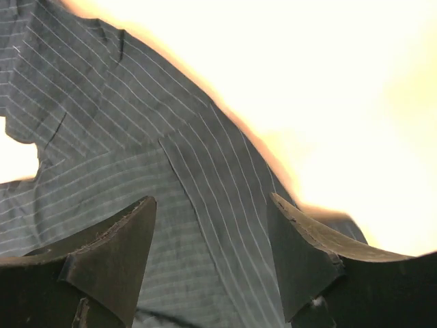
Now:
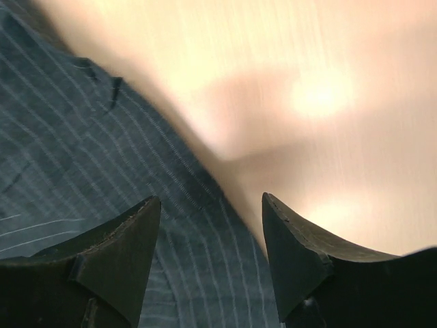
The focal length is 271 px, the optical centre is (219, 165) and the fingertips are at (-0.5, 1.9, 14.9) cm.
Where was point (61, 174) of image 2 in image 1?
[91, 119]
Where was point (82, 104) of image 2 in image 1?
[99, 63]
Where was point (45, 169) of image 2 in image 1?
[78, 118]
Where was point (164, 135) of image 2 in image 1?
[163, 68]
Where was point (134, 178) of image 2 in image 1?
[145, 110]
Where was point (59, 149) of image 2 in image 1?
[86, 101]
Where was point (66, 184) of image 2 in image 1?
[95, 125]
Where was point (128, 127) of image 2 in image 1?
[135, 71]
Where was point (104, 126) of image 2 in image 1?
[117, 76]
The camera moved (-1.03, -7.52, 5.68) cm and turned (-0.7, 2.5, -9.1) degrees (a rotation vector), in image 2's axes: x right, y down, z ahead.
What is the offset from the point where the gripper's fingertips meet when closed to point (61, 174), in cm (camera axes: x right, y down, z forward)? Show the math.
Same point in image 1: (91, 119)
Lens distortion: small
Corrected for the turn = (91, 119) rotated by (0.7, -2.5, 9.1) degrees = (85, 93)
Disparity in y = 93 - 174 = -81 px
Pixels from centre = 93 - 165 = -72 px
Depth = (focal length · move down - pixels from centre · move ahead) / disparity = (271 · (-7.52) - (-72) · 5.68) / (-81) = (-2037.92 - (-408.96)) / (-81) = -1628.96 / (-81) = 20.1 cm
Right of the camera ≈ -11.9 cm
Down from the camera ≈ 0.6 cm
From the fingertips = (right, down, depth) - fingertips = (-11.9, 0.6, 20.1) - (-0.5, 1.9, 14.9) = (-11.4, -1.3, 5.2) cm
Is that point where the fingertips would close? no
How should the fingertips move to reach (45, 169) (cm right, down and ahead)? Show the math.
Same point in image 1: (78, 118)
Lens distortion: small
Corrected for the turn = (78, 118) rotated by (0.7, -2.5, 9.1) degrees = (72, 90)
Disparity in y = 90 - 169 = -79 px
Pixels from centre = 90 - 165 = -75 px
Depth = (focal length · move down - pixels from centre · move ahead) / disparity = (271 · (-7.52) - (-75) · 5.68) / (-79) = (-2037.92 - (-426)) / (-79) = -1611.92 / (-79) = 20.4 cm
Right of the camera ≈ -13.3 cm
Down from the camera ≈ 0.3 cm
From the fingertips = (right, down, depth) - fingertips = (-13.3, 0.3, 20.4) - (-0.5, 1.9, 14.9) = (-12.8, -1.6, 5.5) cm
Is that point where the fingertips would close? no
